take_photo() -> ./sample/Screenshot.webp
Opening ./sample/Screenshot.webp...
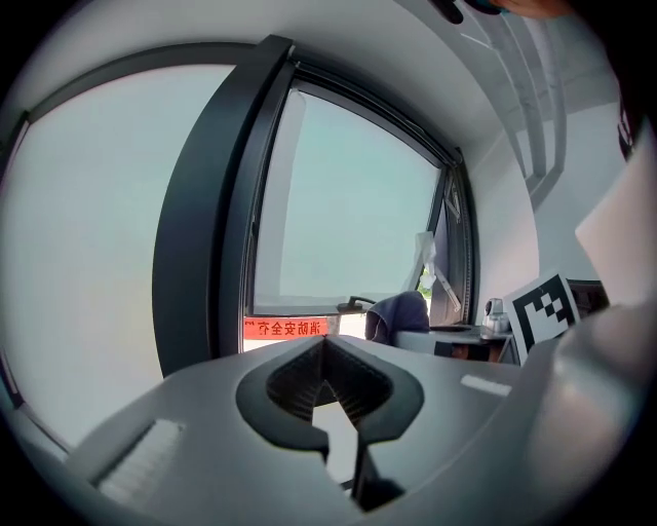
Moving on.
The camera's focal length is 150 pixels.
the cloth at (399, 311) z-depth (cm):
17.9
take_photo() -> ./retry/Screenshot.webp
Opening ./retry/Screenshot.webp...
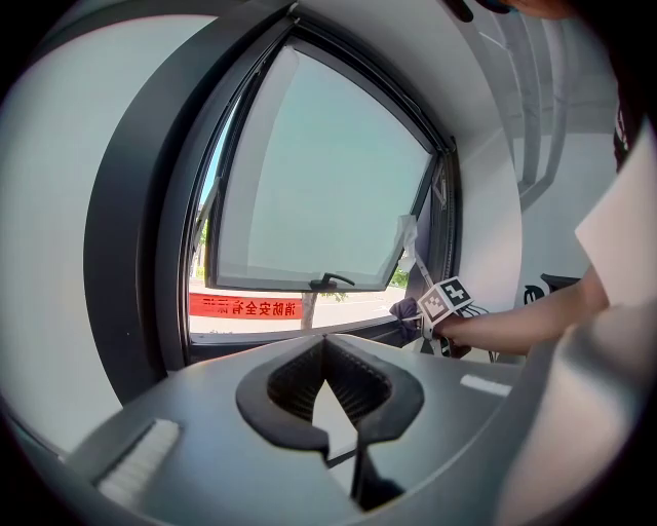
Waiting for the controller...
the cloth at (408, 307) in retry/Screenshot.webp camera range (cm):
39.4
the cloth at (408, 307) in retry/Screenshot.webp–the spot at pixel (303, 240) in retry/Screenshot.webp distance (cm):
38.6
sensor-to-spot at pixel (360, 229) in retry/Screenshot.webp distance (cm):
61.3
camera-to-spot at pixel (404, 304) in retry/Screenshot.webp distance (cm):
40.2
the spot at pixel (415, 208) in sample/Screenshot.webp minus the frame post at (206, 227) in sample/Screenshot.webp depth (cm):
49.5
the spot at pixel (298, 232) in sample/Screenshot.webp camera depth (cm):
49.1
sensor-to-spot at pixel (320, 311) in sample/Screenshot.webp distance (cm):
59.0
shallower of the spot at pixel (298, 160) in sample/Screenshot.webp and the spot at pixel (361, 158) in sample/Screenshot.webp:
spot at pixel (298, 160) in sample/Screenshot.webp
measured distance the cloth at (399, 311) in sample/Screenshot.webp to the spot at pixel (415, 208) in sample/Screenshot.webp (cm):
65.7
